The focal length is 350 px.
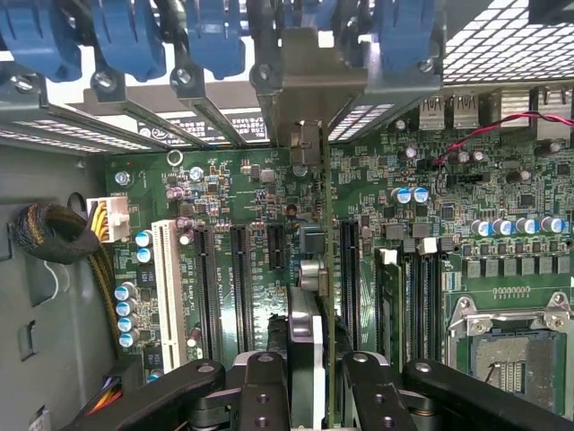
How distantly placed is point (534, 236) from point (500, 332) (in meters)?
0.059

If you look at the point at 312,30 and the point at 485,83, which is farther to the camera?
the point at 485,83

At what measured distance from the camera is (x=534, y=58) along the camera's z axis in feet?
0.428

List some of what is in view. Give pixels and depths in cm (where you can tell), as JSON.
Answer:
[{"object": "gpu", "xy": [307, 270]}, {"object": "green motherboard", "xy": [243, 180], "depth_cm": 19.9}]

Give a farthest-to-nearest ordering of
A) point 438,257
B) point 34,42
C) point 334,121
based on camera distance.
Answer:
point 438,257 > point 334,121 > point 34,42

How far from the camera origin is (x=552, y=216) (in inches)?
7.94

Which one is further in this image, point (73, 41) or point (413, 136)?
point (413, 136)

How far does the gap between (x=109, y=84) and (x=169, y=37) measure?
0.020 metres

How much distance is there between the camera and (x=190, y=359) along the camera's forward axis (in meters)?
0.206

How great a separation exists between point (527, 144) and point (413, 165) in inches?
2.61

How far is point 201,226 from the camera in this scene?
199 mm

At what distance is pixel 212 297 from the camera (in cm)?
20.3

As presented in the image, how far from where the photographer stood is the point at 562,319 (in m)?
0.202

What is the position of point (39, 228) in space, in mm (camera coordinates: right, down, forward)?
(-98, 4, 138)

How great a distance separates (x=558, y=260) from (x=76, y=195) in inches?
10.50

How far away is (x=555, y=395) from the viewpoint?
8.24 inches

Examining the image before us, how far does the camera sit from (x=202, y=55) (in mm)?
78

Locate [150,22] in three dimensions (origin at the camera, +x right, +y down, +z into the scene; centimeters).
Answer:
(-3.0, -4.3, 7.7)
